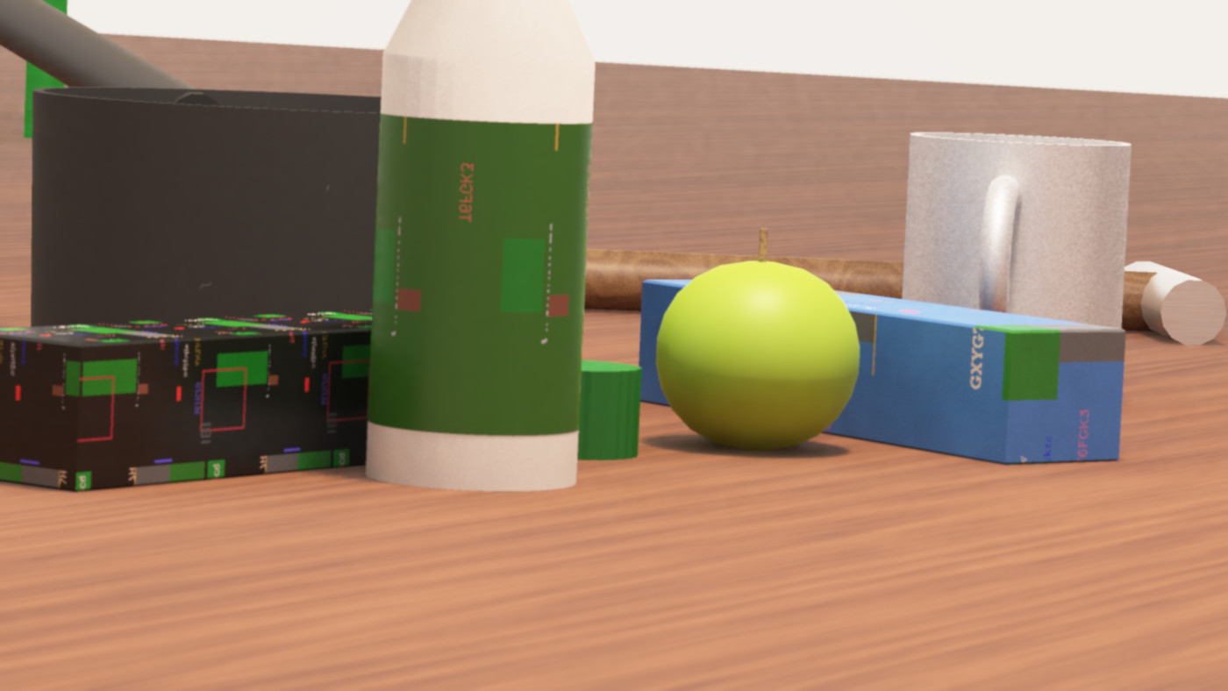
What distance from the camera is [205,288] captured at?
1.410 meters

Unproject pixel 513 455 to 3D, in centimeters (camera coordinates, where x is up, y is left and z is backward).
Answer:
(-3.0, 2.7, -126.2)

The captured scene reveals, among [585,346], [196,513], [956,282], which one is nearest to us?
[196,513]

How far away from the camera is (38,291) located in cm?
146.2

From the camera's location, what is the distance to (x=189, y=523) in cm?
116.2

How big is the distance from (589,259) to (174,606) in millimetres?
909

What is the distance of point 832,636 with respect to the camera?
1.015m

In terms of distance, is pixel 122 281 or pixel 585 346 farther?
pixel 585 346

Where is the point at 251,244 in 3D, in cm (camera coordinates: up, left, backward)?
(3.0, 10.9, -140.7)

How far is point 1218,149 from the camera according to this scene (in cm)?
421.8

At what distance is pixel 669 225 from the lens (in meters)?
2.582

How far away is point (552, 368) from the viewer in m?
1.266

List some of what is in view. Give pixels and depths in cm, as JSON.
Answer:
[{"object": "box", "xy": [183, 399], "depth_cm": 124.4}]

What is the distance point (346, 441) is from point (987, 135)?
386 millimetres

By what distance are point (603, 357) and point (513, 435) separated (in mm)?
444

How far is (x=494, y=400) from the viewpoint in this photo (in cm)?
125.9

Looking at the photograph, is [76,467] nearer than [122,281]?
Yes

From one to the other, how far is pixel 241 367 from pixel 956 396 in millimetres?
249
